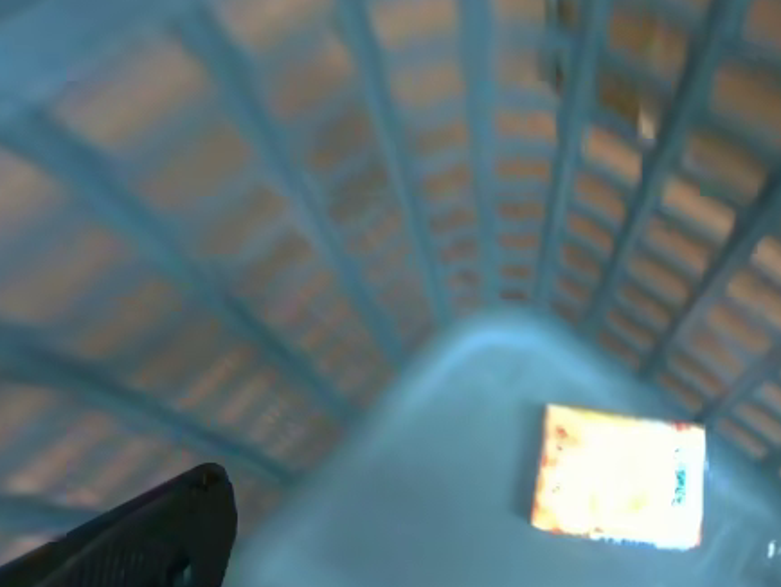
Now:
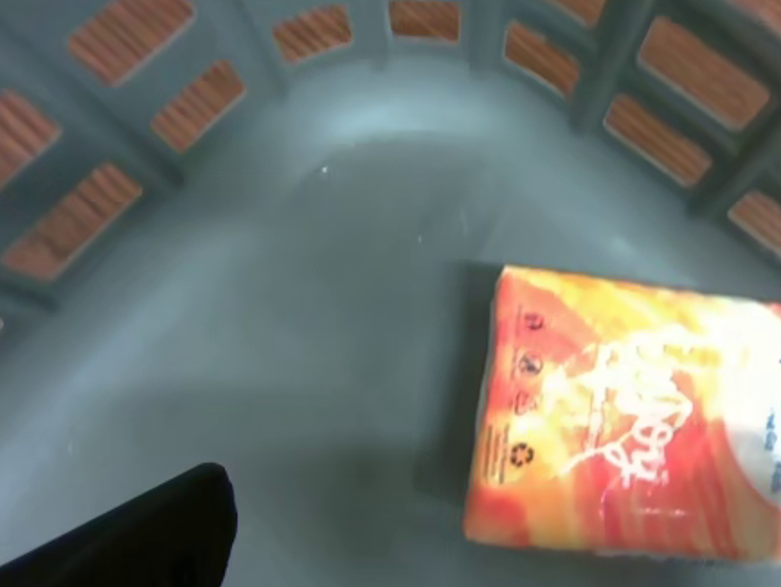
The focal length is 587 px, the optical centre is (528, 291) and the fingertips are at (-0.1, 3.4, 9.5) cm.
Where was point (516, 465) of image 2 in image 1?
[554, 492]
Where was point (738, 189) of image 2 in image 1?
[655, 371]
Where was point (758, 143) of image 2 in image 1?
[656, 354]
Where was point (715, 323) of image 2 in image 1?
[640, 431]
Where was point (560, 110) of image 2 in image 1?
[572, 332]
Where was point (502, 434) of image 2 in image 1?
[548, 479]
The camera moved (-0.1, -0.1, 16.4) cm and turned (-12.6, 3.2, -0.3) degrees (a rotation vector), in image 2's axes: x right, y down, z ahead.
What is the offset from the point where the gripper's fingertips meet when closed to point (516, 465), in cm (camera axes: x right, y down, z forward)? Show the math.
Same point in image 1: (554, 492)
Lens distortion: small
With the camera's turn undone = (554, 492) rotated by (12.6, -3.2, 0.3) degrees = (520, 356)
Parallax in y = 356 - 465 = -109 px
Pixels from centre = 356 - 291 = 65 px
Depth = (focal length × move down - pixels from centre × move ahead) / parallax = (587 × (-0.1) - 65 × 16.4) / (-109) = (-58.7 - 1066) / (-109) = -1124.7 / (-109) = 10.3 cm
Right of the camera = (x - centre x) × depth / focal length = (516 - 528) × 10.3 / 587 = -0.2 cm
Down from the camera = (y - centre y) × depth / focal length = (465 - 291) × 10.3 / 587 = 3.1 cm
Offset = (right, down, depth) - fingertips = (-0.2, 3.1, 10.3) - (-0.1, 3.4, 9.5) = (-0.1, -0.3, 0.8) cm
Between the fingers? maybe
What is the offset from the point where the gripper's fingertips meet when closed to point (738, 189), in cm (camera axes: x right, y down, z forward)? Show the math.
Same point in image 1: (655, 371)
Lens distortion: small
With the camera's turn undone = (655, 371) rotated by (12.6, -3.2, 0.3) degrees = (620, 242)
Parallax in x = 620 - 738 = -118 px
Pixels from centre = 620 - 528 = 92 px
Depth = (focal length × move right - pixels from centre × move ahead) / parallax = (587 × (-0.1) - 92 × 16.4) / (-118) = (-58.7 - 1508.8) / (-118) = -1567.5 / (-118) = 13.3 cm
Right of the camera = (x - centre x) × depth / focal length = (738 - 528) × 13.3 / 587 = 4.8 cm
Down from the camera = (y - centre y) × depth / focal length = (189 - 291) × 13.3 / 587 = -2.3 cm
Offset = (right, down, depth) - fingertips = (4.8, -2.3, 13.3) - (-0.1, 3.4, 9.5) = (4.9, -5.7, 3.8) cm
Between the fingers? no
